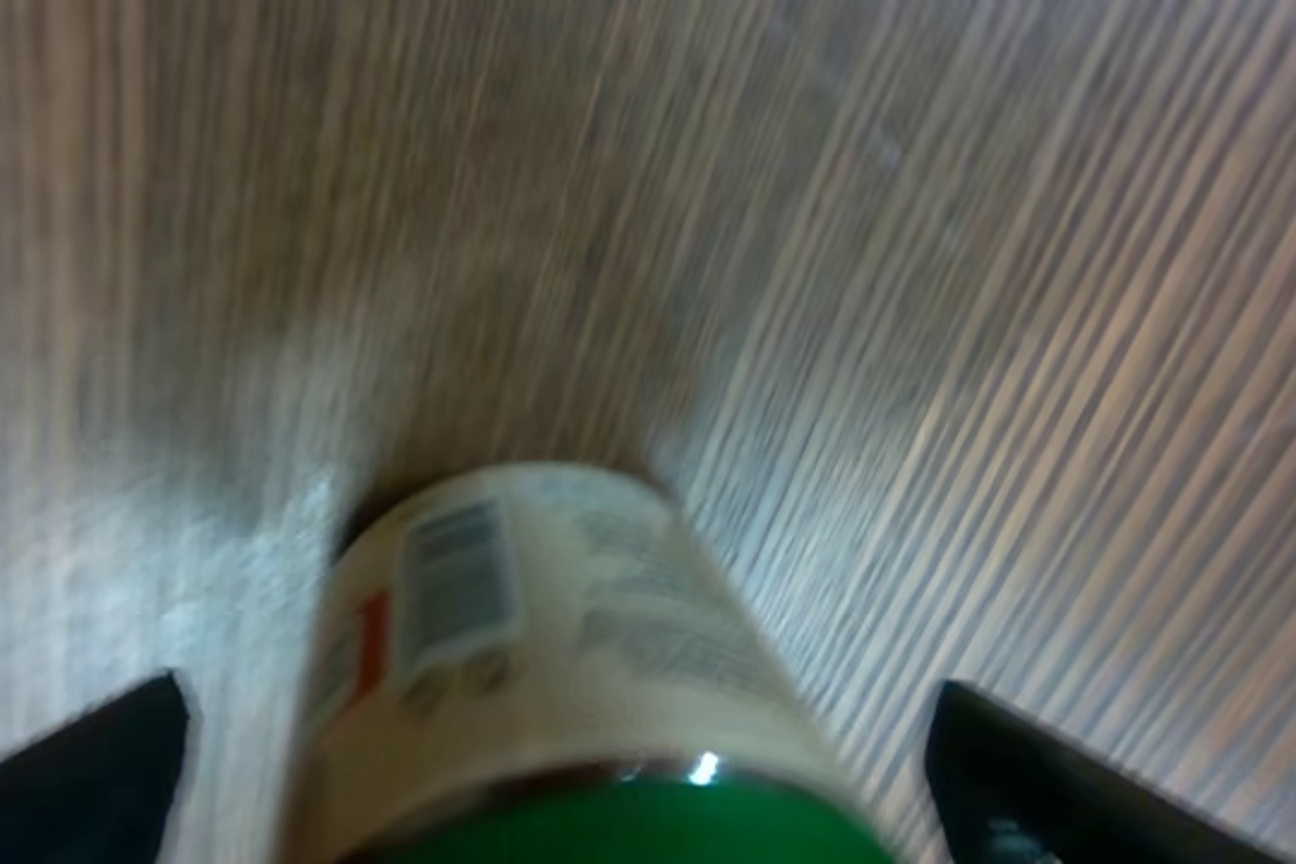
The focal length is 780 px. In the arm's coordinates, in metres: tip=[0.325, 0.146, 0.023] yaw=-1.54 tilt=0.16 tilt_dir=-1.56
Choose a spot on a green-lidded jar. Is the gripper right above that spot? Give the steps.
Green-lidded jar: at (560, 718)
Going straight down, the gripper lands at: (522, 548)
Offset right in the image ≈ -0.002 m
Offset up in the image ≈ 0.018 m (measured in the arm's xy plane; from this camera angle, the point appears below the landing spot)
Image right, in the arm's axes = (cos(yaw), sin(yaw)) = (cos(-1.54), sin(-1.54)) = (0.031, -1.000)
Image up, in the arm's axes = (-sin(yaw), cos(yaw)) = (1.000, 0.031)
Move = offset right · image right + offset up · image up = -0.002 · (0.031, -1.000) + 0.018 · (1.000, 0.031) = (0.018, 0.003) m
Goal = tip + move = (0.325, 0.146) + (0.018, 0.003) = (0.343, 0.149) m
Length of the move = √(0.018² + 0.003²) = 0.018 m
Lined up (within 0.02 m)? 0.018 < 0.02, so yes
